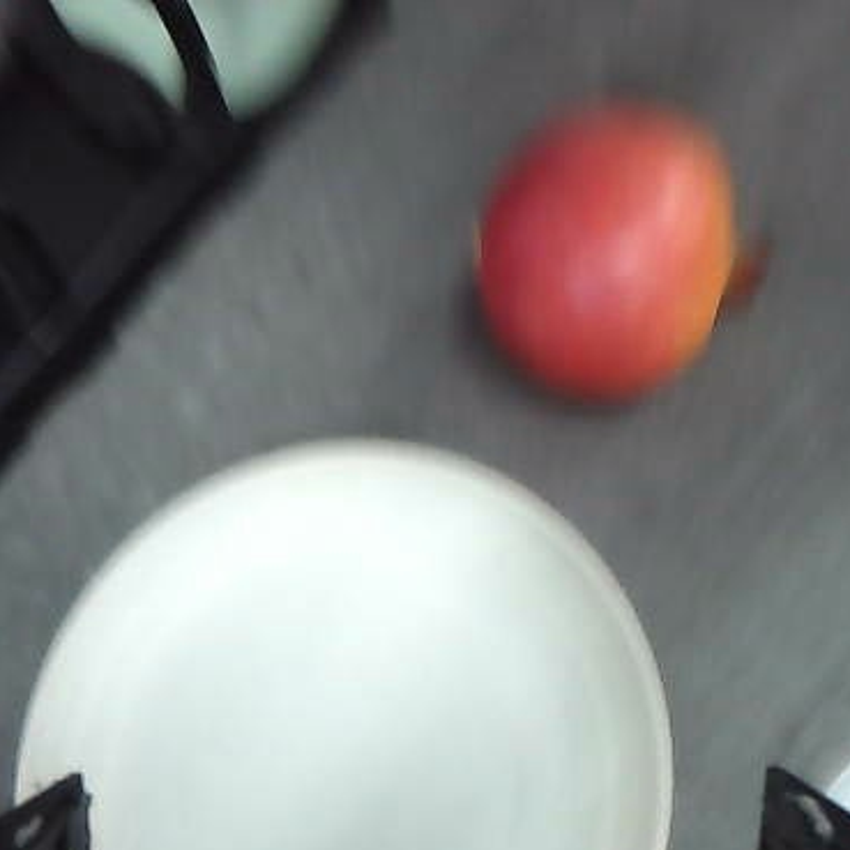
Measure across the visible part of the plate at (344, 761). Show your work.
Actual size ≈ 20.2 cm
Edge pixels: (17, 772), (671, 772)
Apparent size = 671 - 17 = 654 px
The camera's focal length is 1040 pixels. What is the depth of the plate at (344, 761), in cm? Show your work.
Depth = focal length · actual size / apparent size = 1040 · 20.2 / 654 = 32.1 cm
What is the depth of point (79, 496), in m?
0.38
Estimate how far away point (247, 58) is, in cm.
38.4
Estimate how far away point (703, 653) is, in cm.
32.2
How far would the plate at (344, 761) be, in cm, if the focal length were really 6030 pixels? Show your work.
Depth = focal length · actual size / apparent size = 6030 · 20.2 / 654 = 186.2 cm
